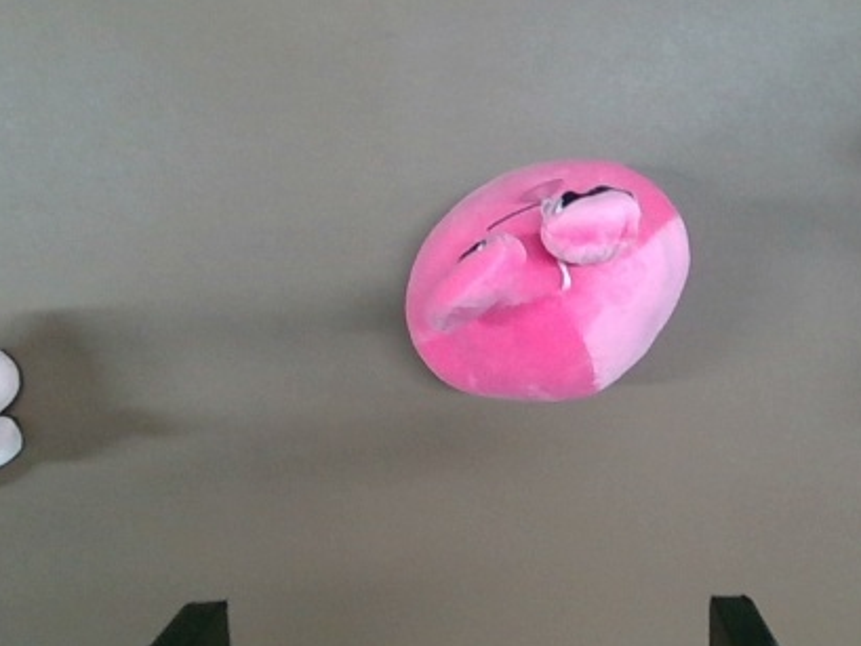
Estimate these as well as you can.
Along the gripper's pointing direction, would the pink toy located at column 546, row 283 lie beyond a 400 mm advance?
=> no
Measure the sideways offset of the pink toy located at column 546, row 283 from the jaws. Measure in mm.
=> 25 mm to the right
